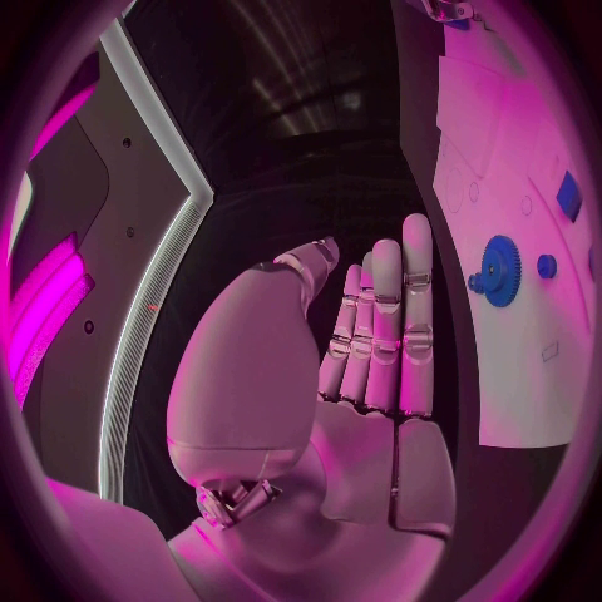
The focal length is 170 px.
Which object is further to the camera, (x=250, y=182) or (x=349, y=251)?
(x=250, y=182)

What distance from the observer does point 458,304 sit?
10.57 inches

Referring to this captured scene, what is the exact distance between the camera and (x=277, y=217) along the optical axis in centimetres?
104.3

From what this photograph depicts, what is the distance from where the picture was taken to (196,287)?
3.446 feet

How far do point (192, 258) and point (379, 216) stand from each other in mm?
1342

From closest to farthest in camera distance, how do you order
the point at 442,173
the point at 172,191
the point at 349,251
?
1. the point at 442,173
2. the point at 349,251
3. the point at 172,191

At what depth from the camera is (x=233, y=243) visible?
1.086 metres

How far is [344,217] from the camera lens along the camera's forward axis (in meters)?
0.891

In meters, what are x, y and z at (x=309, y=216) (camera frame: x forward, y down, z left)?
(0.967, -0.410, -0.033)

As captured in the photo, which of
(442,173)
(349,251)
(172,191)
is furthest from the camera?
(172,191)

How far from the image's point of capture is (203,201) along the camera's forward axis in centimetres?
137.5

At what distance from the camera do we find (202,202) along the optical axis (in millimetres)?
1378

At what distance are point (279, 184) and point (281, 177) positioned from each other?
71 millimetres

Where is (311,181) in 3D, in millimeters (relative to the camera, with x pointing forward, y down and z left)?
(1069, -670, -56)

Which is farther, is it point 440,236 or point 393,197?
point 393,197

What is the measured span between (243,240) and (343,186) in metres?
0.698

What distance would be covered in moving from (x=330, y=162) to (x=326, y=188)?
232 mm

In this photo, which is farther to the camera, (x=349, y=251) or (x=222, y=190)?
(x=222, y=190)

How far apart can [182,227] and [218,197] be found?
414 millimetres

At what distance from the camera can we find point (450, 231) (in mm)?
251

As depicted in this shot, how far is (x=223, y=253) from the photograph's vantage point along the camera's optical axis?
3.546ft

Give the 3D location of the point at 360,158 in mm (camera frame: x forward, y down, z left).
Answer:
(998, -805, -398)

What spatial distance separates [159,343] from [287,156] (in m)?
1.489
